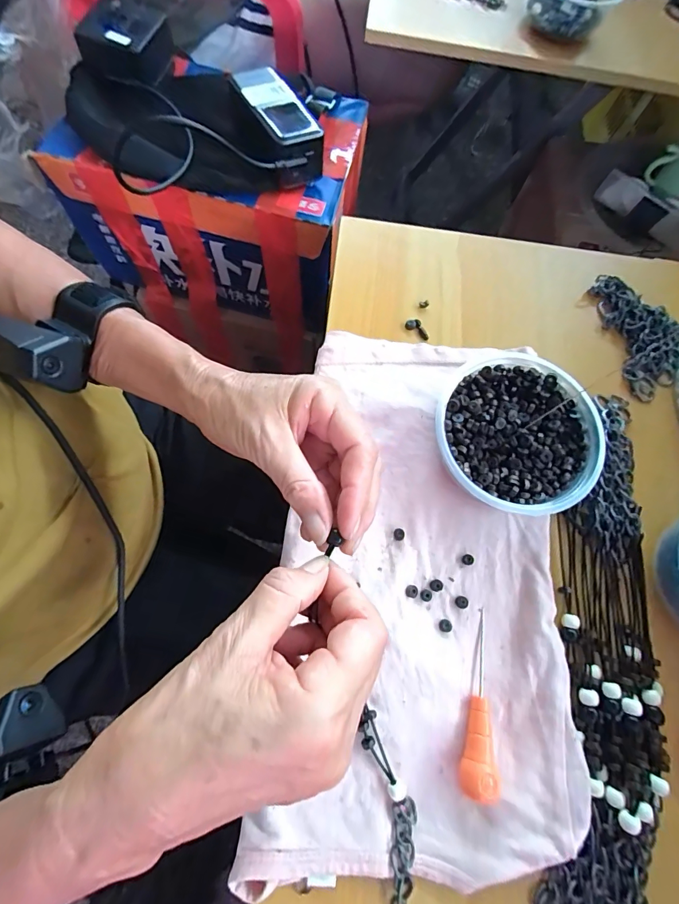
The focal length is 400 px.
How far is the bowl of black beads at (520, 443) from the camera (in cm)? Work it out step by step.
Endpoints: (435, 435), (605, 435)
True span ≈ 12.0 cm
Apparent span = 605 - 435 = 170 px
Depth = focal length · true span / apparent span = 400 · 12.0 / 170 = 28.2 cm
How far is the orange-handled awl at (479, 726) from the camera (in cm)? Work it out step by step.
Endpoints: (480, 610), (480, 803)
True span ≈ 12.0 cm
Apparent span = 803 - 610 = 193 px
Depth = focal length · true span / apparent span = 400 · 12.0 / 193 = 24.9 cm
